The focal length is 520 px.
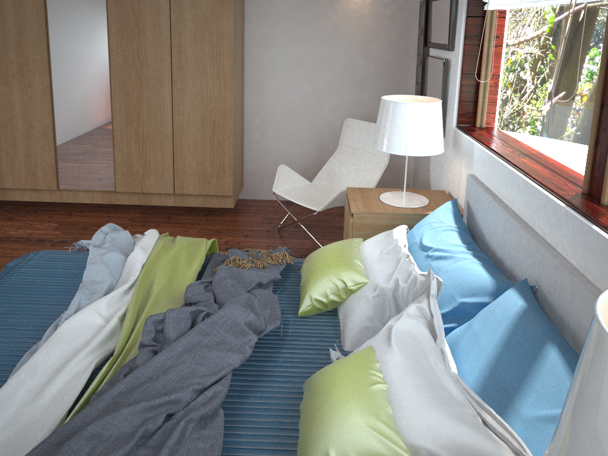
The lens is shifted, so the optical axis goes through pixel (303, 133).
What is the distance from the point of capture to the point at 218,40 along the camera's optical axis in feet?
11.9

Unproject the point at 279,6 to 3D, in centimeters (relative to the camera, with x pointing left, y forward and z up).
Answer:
(19, 416, 103)

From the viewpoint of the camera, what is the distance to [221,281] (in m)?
2.11

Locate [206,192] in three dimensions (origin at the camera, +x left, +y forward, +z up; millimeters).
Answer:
(723, 3860, -433)

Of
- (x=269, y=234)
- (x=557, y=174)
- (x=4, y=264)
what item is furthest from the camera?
(x=269, y=234)

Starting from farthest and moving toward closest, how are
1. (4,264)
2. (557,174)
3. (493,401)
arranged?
1. (4,264)
2. (557,174)
3. (493,401)

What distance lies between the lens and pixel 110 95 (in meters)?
3.74

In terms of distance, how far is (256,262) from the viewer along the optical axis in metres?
2.45

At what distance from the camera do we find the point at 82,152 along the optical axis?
151 inches

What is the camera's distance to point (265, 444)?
1.48 metres

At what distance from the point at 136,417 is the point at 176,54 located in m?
2.67

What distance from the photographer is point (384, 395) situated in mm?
1396

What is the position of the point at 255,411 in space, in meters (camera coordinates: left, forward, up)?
(0.15, 1.61, -0.86)

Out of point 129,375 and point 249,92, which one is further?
point 249,92

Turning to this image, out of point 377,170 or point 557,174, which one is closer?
point 557,174

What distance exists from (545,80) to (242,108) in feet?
8.30

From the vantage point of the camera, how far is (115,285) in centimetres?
232

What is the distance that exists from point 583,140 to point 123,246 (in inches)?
84.3

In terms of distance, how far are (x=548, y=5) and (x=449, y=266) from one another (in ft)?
3.77

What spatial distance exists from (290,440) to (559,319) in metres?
0.93

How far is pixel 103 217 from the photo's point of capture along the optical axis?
398 centimetres

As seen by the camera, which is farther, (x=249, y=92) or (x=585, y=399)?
(x=249, y=92)

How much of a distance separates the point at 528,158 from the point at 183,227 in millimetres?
2483
